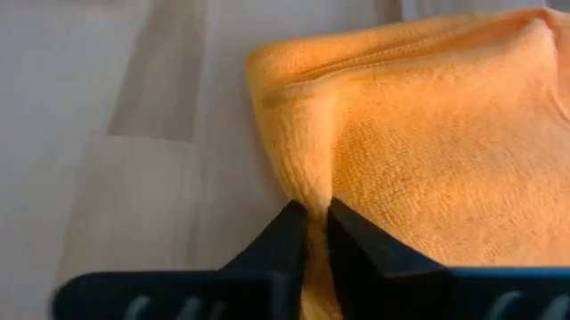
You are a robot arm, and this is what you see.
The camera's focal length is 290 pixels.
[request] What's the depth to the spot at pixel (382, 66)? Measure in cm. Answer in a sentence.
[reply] The photo places the spot at pixel (382, 66) at a depth of 12.1 centimetres.
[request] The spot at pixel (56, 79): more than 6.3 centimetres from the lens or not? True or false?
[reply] True
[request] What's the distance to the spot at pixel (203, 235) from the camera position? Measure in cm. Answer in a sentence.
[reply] From the lens, the spot at pixel (203, 235) is about 10.1 centimetres away.
